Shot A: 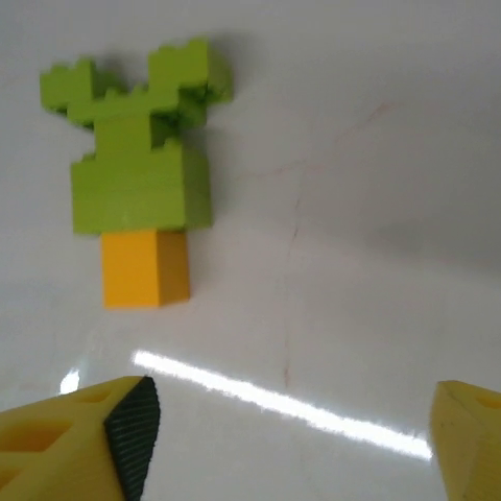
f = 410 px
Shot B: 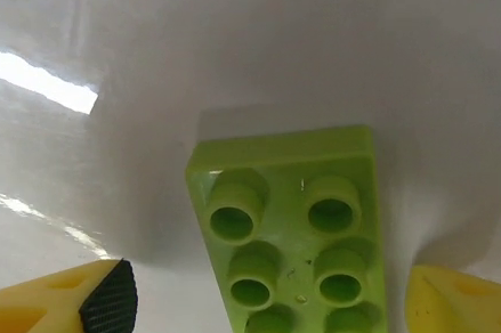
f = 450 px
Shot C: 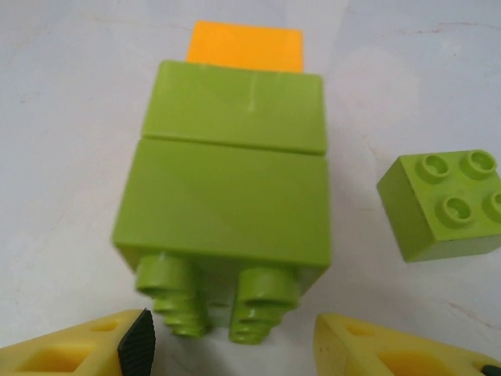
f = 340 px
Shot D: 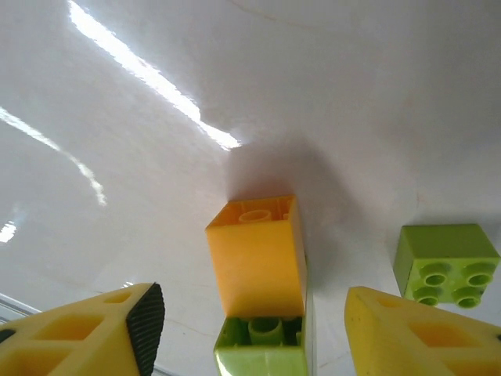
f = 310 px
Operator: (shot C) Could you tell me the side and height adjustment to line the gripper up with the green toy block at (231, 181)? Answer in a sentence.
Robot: I'd say 0 cm to the left and 5 cm up.
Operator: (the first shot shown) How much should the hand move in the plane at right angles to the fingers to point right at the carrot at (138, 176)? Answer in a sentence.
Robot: Adjust 7 cm to the left and 2 cm up.
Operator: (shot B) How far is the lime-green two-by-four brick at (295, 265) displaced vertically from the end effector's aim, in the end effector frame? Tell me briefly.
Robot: 1 cm up in the tool frame.
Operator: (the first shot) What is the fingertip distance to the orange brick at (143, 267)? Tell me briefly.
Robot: Something like 13 cm.
